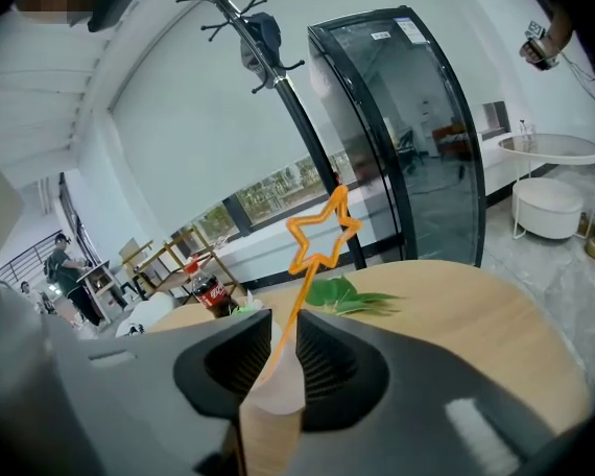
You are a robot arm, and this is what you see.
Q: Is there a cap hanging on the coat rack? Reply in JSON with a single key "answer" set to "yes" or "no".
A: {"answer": "yes"}
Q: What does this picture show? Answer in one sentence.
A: It shows a close view of a gripper holding an orange star-topped stick over a wooden table in a bright indoor room.
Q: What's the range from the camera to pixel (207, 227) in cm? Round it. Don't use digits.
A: One hundred forty-five centimetres
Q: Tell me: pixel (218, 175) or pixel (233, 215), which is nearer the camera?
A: Pixel (218, 175)
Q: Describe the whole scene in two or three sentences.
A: A gripper holds an orange stick with a star-shaped outline at its top, above a light wooden round table with a cola bottle and some green leaves. Behind it are a dark coat rack with a cap on it, a tall cabinet with a glass door, and a white round side table. A few people can be seen in the background on the left of the bright room.
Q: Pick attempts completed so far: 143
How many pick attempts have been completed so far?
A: 143 pick attempts
